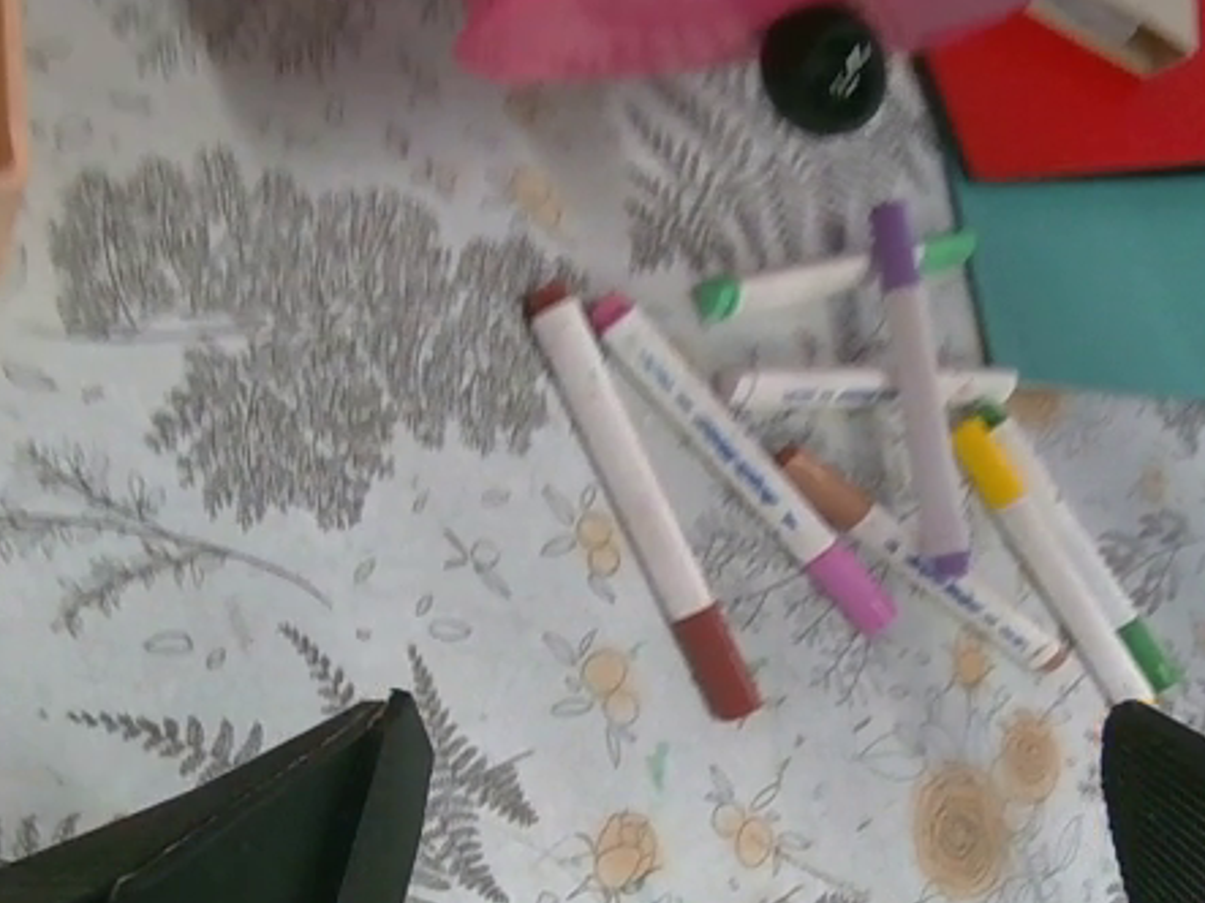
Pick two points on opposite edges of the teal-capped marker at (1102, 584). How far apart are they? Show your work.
Real size ≈ 12.4 cm
Endpoints: (983, 404), (1171, 687)
Size in pixels = sqrt((1171 - 983)^2 + (687 - 404)^2) = 340 px
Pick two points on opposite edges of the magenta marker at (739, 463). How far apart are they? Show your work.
Real size ≈ 12.3 cm
Endpoints: (597, 302), (883, 627)
Size in pixels = sqrt((883 - 597)^2 + (627 - 302)^2) = 433 px
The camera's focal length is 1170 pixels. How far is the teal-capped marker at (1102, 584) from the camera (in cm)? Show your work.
Depth = focal length * real size / size in pixels = 1170 * 12.4 / 340 = 42.7 cm
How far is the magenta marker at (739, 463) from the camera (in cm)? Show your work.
Depth = focal length * real size / size in pixels = 1170 * 12.3 / 433 = 33.2 cm
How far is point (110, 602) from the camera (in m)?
0.23
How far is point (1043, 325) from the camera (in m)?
0.43
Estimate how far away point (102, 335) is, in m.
0.24
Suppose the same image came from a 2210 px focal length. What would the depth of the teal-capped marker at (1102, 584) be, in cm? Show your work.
Depth = focal length * real size / size in pixels = 2210 * 12.4 / 340 = 80.6 cm
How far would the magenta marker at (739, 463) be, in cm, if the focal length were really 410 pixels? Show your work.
Depth = focal length * real size / size in pixels = 410 * 12.3 / 433 = 11.6 cm
